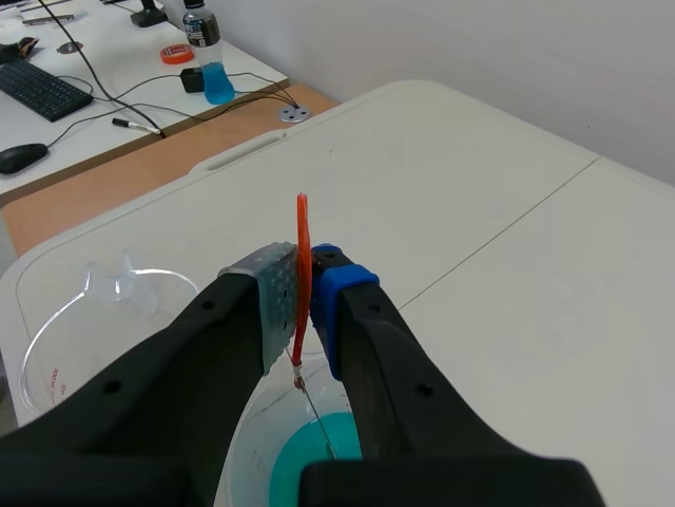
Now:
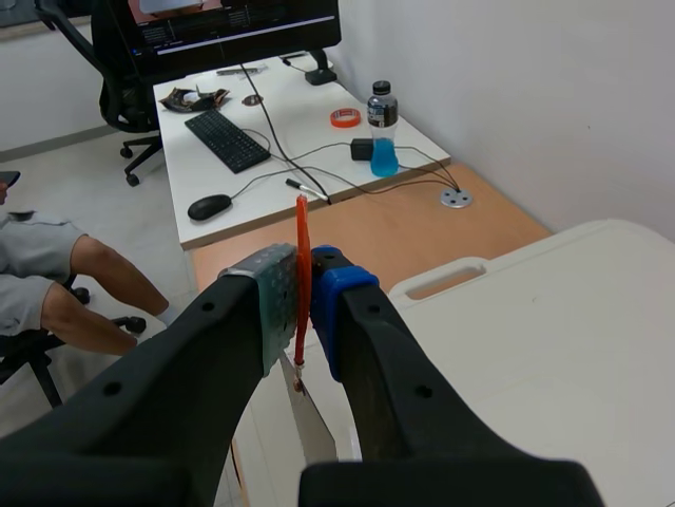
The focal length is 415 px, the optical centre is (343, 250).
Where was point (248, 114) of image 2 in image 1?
[64, 61]
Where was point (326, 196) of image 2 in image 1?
[158, 130]
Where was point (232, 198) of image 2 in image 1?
[49, 146]
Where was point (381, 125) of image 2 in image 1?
[202, 43]
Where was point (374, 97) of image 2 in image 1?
[189, 13]
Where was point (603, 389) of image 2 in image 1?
[393, 212]
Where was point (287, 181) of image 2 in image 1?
[113, 120]
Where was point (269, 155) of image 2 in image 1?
[91, 99]
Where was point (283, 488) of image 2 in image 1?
[52, 365]
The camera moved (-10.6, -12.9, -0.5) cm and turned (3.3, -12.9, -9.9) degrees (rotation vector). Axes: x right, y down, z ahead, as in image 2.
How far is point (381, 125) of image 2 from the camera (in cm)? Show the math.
Same point in image 1: (202, 43)
Lens distortion: small
Without the rotation = (202, 43) rotated by (-3.3, 12.9, 9.9) degrees = (335, 67)
Parallax in y = 67 - 125 = -58 px
Pixels from centre = 67 - 250 = -183 px
Depth = (focal length * move down - pixels from centre * move ahead) / parallax = (415 * (-12.9) - (-183) * (-0.5)) / (-58) = (-5353.5 - 91.5) / (-58) = -5445 / (-58) = 93.9 cm
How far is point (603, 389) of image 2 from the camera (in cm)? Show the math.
Same point in image 1: (393, 212)
Lens distortion: small
Without the rotation = (393, 212) rotated by (-3.3, 12.9, 9.9) degrees = (496, 253)
Parallax in y = 253 - 389 = -136 px
Pixels from centre = 253 - 250 = 3 px
Depth = (focal length * move down - pixels from centre * move ahead) / parallax = (415 * (-12.9) - 3 * (-0.5)) / (-136) = (-5353.5 - (-1.5)) / (-136) = -5352 / (-136) = 39.4 cm
